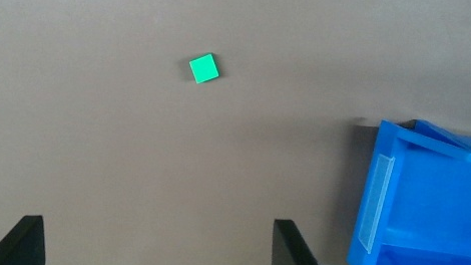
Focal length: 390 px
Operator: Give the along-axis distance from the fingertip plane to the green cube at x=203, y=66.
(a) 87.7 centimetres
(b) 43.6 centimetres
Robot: b
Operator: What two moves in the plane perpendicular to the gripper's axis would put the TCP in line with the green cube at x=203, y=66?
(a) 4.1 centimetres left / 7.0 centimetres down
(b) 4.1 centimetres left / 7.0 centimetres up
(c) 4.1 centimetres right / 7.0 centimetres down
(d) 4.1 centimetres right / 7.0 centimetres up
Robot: d
